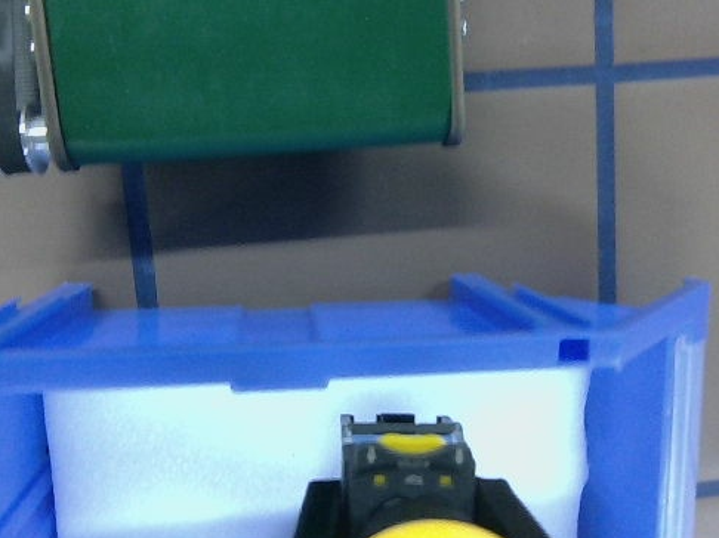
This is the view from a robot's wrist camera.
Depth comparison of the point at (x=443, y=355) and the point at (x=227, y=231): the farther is the point at (x=227, y=231).
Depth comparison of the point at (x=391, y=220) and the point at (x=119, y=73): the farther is the point at (x=391, y=220).
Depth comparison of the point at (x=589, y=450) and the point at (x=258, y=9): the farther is the point at (x=589, y=450).
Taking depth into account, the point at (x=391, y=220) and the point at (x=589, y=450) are 15.8 centimeters apart.
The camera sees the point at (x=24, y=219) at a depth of 32.3 centimeters.
